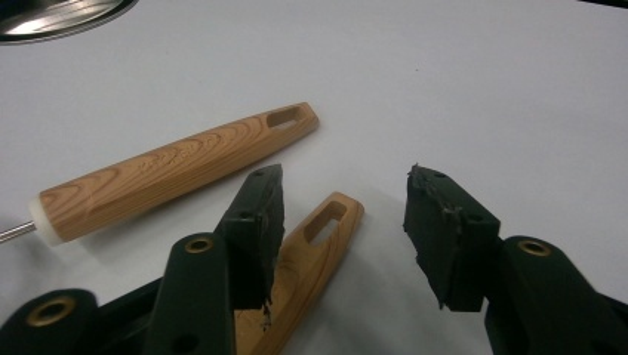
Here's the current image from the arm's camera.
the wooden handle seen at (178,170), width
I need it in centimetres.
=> 2.1cm
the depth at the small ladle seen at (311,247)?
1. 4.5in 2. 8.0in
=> 1
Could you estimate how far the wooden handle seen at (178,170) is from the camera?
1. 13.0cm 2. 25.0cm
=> 1
